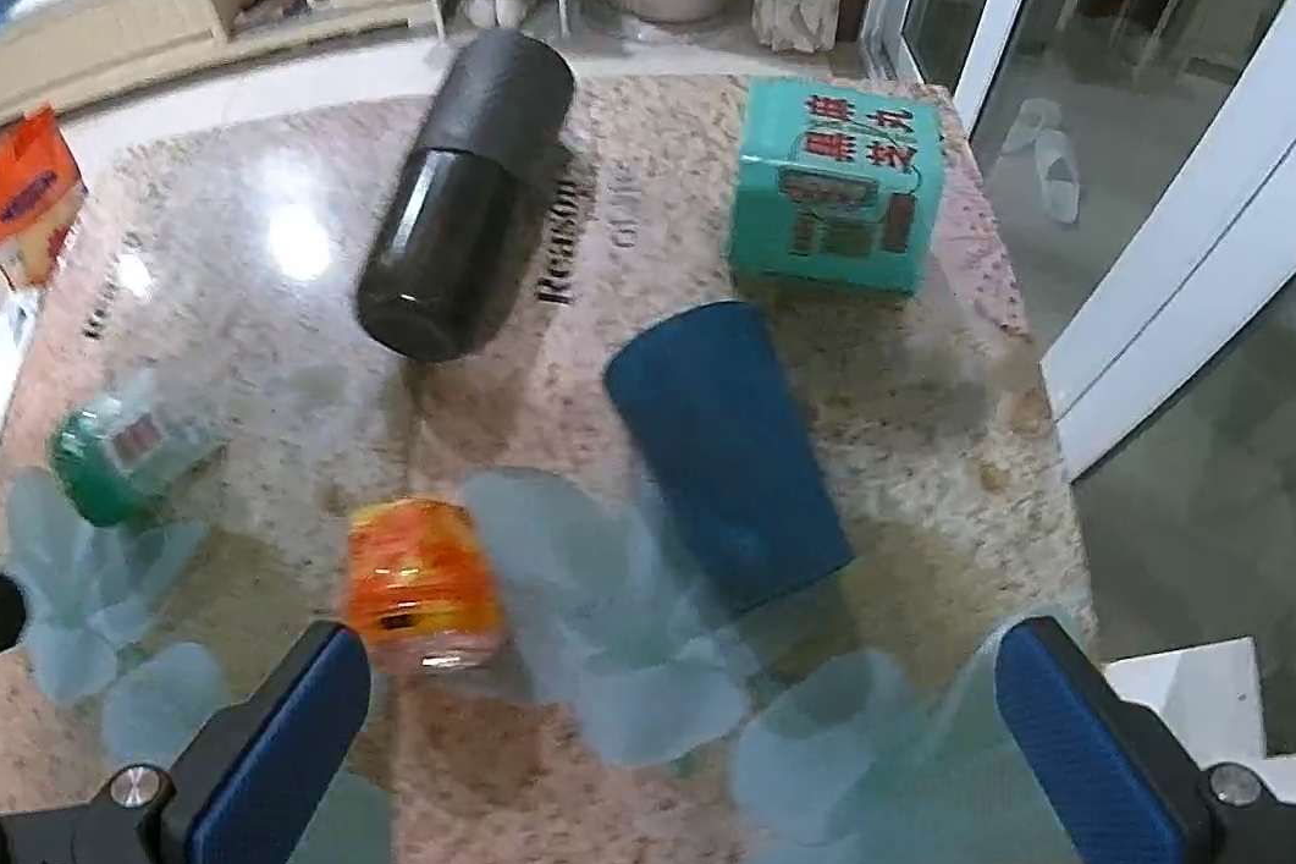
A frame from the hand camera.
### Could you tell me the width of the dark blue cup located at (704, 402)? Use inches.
The dark blue cup located at (704, 402): about 2.5 inches.

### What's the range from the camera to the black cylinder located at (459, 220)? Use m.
0.333 meters.

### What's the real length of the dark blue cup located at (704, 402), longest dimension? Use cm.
11.7 centimeters, roughly.

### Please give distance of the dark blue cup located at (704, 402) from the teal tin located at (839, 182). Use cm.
It's about 11.4 centimeters.

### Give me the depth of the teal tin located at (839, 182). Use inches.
Roughly 12.3 inches.

